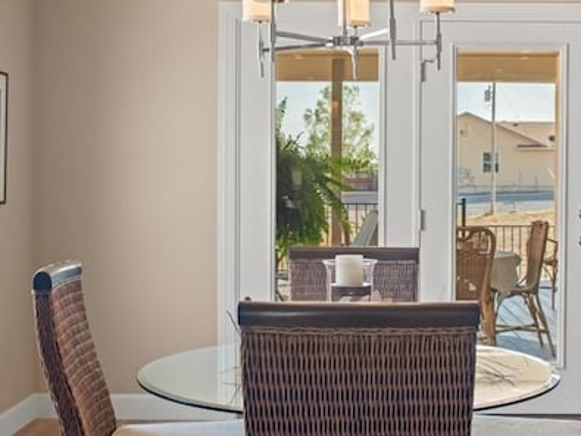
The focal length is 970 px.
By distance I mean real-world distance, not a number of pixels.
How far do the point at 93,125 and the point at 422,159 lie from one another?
162cm

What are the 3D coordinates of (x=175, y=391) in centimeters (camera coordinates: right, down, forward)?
(-30, 45, 258)

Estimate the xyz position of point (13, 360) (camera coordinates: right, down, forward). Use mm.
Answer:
(-1275, 654, 4621)

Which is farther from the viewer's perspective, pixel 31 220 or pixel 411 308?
pixel 31 220

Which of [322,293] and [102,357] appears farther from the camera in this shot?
[102,357]

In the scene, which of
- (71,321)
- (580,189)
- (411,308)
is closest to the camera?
(411,308)

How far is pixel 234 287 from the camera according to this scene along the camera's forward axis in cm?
481

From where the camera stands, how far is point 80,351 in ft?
8.66

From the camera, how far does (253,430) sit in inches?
82.0

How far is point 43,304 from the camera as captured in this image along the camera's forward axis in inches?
96.1

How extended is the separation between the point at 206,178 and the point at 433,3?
2.18m

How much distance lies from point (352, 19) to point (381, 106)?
1761mm

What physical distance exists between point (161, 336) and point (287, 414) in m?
2.86

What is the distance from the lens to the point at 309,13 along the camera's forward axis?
4.69 metres

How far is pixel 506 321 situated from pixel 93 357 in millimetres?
2620

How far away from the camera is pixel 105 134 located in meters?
4.81

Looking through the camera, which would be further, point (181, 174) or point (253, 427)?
point (181, 174)

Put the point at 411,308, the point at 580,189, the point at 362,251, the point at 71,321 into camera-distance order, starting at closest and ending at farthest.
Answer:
1. the point at 411,308
2. the point at 71,321
3. the point at 362,251
4. the point at 580,189

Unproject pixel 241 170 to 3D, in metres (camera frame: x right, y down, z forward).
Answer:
(-0.24, -0.23, 4.77)

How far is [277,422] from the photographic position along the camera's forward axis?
6.80 ft

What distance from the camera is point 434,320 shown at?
199 centimetres

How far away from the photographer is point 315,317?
6.56ft

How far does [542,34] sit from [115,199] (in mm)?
2232
